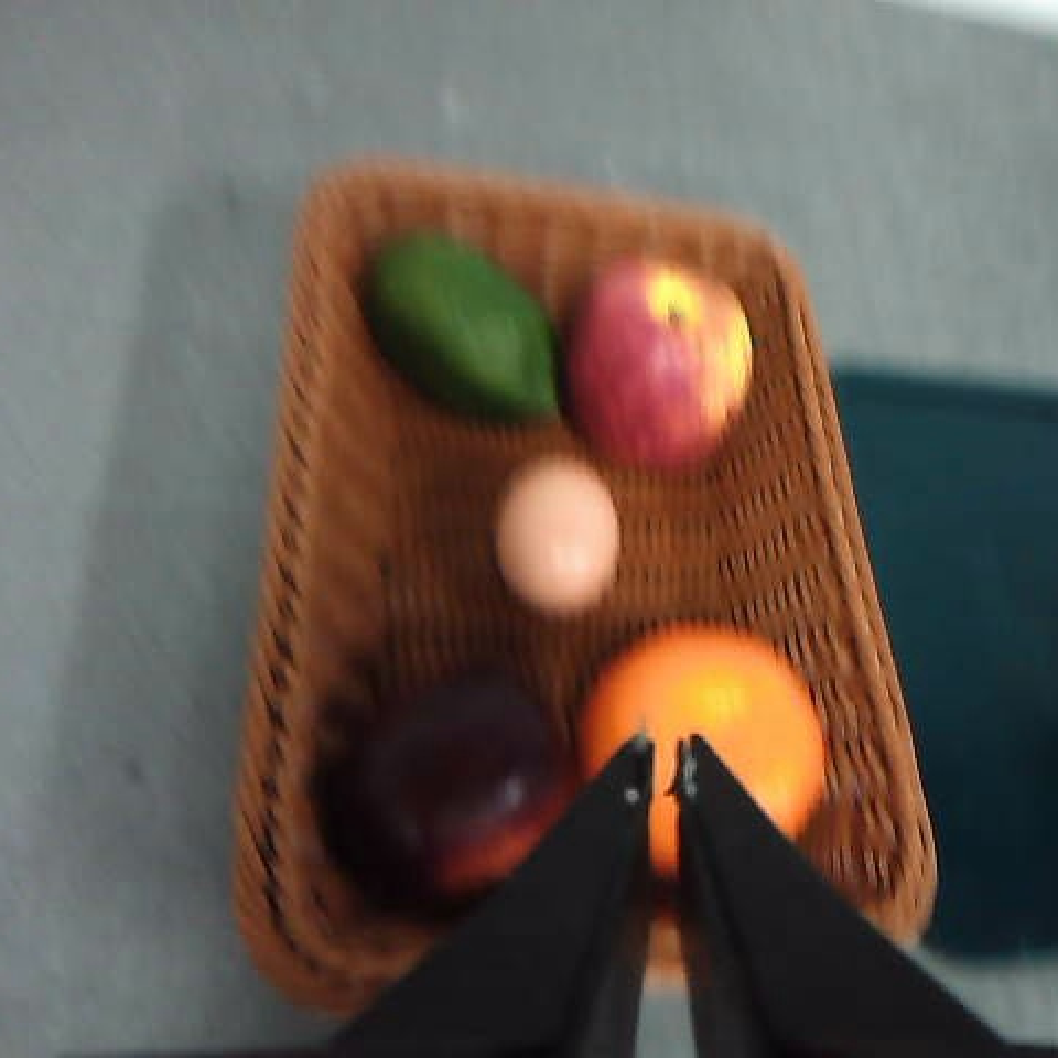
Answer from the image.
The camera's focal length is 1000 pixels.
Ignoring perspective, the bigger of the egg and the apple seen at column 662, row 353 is the apple.
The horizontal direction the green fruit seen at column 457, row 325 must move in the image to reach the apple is right.
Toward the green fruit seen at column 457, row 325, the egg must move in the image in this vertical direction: up.
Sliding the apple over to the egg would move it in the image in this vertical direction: down.
